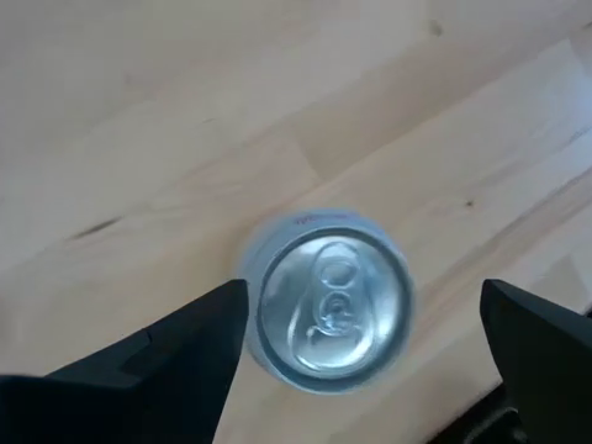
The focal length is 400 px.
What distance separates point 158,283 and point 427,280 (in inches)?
6.70

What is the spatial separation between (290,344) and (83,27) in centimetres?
21.1

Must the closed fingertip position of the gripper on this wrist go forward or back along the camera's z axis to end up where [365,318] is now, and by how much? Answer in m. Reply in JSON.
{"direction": "forward", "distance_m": 0.022}

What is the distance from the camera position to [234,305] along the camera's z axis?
9.6 cm

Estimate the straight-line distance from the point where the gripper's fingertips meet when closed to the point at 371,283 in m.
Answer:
0.023

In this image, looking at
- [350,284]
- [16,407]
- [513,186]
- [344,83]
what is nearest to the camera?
[16,407]

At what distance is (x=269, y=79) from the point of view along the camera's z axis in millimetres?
246

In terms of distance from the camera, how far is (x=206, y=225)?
0.783ft

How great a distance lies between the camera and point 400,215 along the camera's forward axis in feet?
0.856

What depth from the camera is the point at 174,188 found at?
23.6cm

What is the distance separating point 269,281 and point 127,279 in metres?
0.137

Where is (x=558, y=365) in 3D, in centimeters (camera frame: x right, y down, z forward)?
(4.9, 2.7, 7.0)

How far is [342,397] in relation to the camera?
0.832ft

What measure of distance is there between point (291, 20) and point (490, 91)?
0.146m

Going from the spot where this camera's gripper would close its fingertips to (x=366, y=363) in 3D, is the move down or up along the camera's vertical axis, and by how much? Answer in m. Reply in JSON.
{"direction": "down", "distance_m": 0.026}

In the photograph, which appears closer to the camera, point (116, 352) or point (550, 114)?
point (116, 352)

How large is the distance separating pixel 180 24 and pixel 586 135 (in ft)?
0.978

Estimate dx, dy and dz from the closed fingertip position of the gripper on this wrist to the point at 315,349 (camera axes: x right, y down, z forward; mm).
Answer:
(-12, 21, 19)

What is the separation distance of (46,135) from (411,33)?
0.752 feet

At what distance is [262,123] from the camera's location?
0.803ft

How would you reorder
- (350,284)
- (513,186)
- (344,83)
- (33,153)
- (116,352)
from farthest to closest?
(513,186) > (344,83) > (33,153) > (350,284) > (116,352)

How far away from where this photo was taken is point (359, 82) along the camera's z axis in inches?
10.08

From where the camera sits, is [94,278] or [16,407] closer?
[16,407]

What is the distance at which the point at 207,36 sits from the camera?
23.9 cm

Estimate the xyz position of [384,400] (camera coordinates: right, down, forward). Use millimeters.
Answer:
(59, 118, 259)

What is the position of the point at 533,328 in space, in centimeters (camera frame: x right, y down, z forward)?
(4.8, 2.2, 7.8)

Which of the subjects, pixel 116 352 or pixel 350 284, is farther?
pixel 350 284
